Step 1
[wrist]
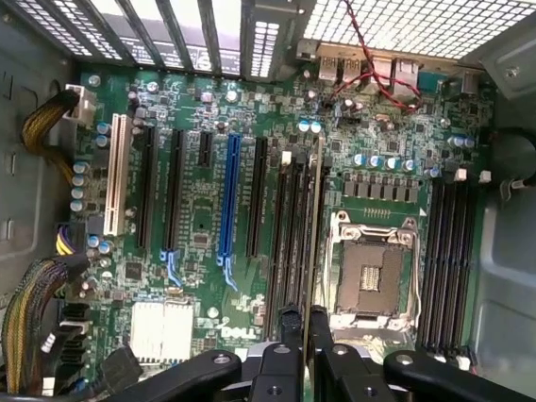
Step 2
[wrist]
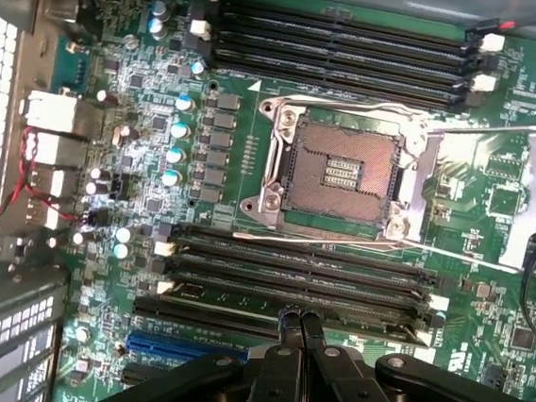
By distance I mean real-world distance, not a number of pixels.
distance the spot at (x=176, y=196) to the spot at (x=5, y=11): 11.2 centimeters.
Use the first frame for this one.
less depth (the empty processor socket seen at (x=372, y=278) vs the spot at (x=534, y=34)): The spot at (x=534, y=34).
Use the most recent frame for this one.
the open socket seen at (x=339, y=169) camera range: 20.6 centimeters.
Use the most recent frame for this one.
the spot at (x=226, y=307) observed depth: 20.9 centimeters.
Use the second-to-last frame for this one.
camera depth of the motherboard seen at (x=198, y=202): 28.2 centimeters.
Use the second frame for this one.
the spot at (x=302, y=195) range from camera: 20.6 centimeters.
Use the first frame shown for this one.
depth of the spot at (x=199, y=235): 28.2 centimeters.
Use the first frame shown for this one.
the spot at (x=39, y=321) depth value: 19.6 centimeters.
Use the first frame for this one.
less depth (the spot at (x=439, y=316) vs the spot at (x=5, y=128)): The spot at (x=5, y=128).
